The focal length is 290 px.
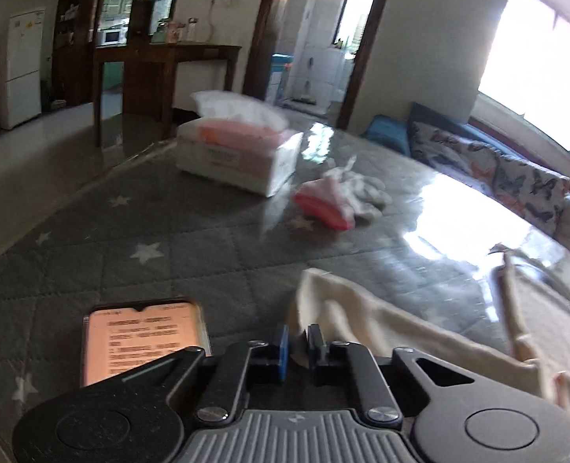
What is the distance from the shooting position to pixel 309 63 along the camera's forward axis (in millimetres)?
3768

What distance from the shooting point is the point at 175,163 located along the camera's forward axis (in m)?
0.34

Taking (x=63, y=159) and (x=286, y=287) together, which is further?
(x=63, y=159)

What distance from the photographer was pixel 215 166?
11.88 inches

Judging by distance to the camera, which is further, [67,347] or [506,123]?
[506,123]

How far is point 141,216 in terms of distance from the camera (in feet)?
0.82

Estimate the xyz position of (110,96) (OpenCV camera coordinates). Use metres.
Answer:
(-2.014, -1.598, 2.685)

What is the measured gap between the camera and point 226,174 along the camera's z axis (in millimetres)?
303

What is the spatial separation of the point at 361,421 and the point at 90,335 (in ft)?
0.52

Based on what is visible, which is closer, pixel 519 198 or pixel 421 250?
pixel 421 250

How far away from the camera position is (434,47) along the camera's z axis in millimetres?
1462

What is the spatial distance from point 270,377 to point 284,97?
13.627 ft

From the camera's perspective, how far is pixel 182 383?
0.07 meters

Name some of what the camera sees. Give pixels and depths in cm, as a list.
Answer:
- tissue pack (237, 156): 28.8 cm
- phone (139, 345): 14.2 cm

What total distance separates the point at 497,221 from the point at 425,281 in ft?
1.07

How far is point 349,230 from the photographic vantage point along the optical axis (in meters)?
0.29

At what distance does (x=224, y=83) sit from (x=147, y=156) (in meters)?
2.04

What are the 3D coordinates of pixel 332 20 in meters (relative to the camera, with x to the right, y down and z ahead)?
(0.621, -3.048, 3.349)
